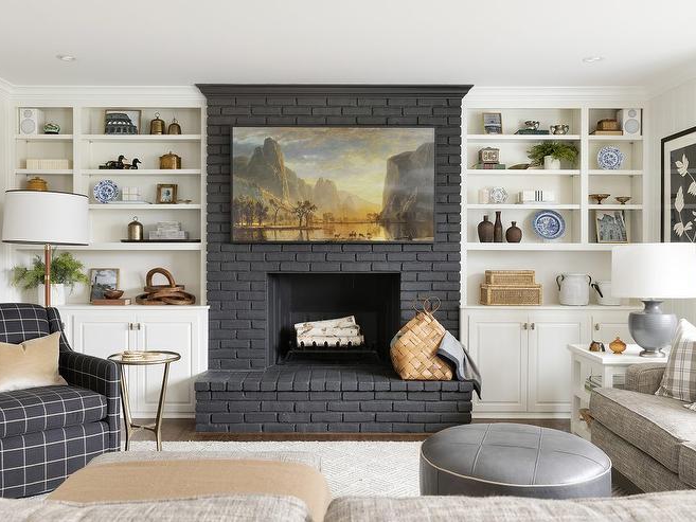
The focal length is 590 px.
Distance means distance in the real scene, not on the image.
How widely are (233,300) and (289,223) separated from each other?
2.39ft

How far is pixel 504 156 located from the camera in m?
4.82

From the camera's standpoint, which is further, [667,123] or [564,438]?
[667,123]

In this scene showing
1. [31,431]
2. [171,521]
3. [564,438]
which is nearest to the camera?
[171,521]

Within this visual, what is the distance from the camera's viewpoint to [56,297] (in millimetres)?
4416

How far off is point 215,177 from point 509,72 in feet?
7.44

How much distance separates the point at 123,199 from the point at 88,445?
2151 mm

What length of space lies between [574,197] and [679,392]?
2.19 meters

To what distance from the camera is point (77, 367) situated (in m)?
3.30

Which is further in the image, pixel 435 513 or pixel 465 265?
pixel 465 265

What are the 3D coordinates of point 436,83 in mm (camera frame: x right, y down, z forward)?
(661, -1324, 4381)

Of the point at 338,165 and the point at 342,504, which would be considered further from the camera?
the point at 338,165

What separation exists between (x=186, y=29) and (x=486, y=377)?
10.3 feet

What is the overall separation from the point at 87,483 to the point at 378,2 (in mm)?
2513

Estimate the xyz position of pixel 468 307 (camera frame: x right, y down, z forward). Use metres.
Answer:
(0.91, 0.35, 4.45)

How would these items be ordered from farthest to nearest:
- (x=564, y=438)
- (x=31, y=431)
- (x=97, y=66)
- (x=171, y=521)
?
(x=97, y=66), (x=31, y=431), (x=564, y=438), (x=171, y=521)

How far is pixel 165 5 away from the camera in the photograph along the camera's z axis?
298 centimetres

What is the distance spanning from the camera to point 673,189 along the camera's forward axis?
13.9 feet

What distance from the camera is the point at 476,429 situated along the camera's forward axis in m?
2.41

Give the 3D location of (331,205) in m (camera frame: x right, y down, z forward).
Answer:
(-0.13, -0.42, 4.43)

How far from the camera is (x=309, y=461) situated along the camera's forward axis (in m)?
1.93

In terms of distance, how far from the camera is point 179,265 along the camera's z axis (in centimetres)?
472

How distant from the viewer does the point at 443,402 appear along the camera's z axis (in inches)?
161
